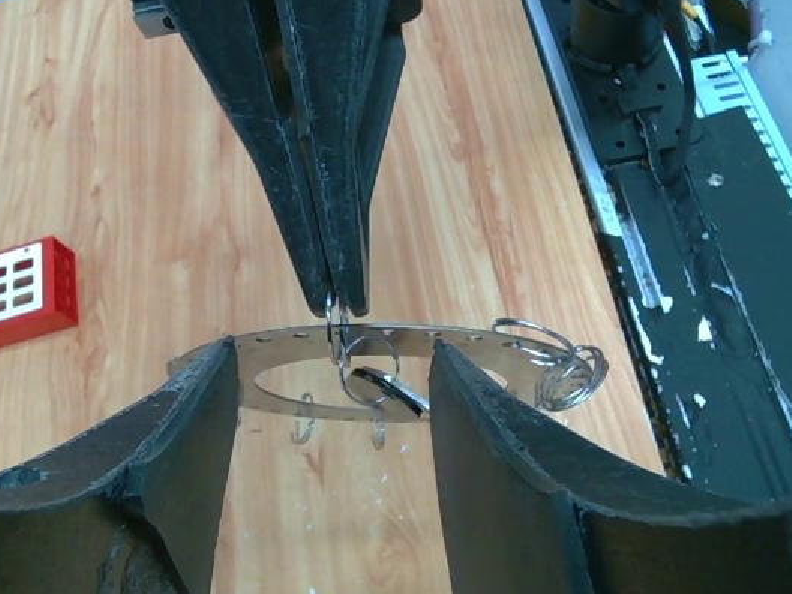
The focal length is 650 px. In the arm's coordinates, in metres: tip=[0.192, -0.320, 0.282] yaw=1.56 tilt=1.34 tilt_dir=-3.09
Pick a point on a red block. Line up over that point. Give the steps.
Red block: pixel (8, 291)
Spot straight below the gripper: (444, 497)
Gap right in the picture: about -0.304 m
Gap up in the picture: about 0.142 m
Picture right, in the arm's axes = (cos(yaw), sin(yaw)) = (cos(1.56), sin(1.56)) = (0.011, 1.000)
Picture up, in the arm's axes = (-sin(yaw), cos(yaw)) = (-1.000, 0.011)
Move = gap right * picture right + gap up * picture up = -0.304 * (0.011, 1.000) + 0.142 * (-1.000, 0.011) = (-0.145, -0.302) m
Goal = tip + move = (0.192, -0.320) + (-0.145, -0.302) = (0.047, -0.622) m
Distance to move = sqrt((-0.145)^2 + (-0.302)^2) = 0.335 m
Lined up to begin with (within 0.02 m)? 0.335 >= 0.02, so no
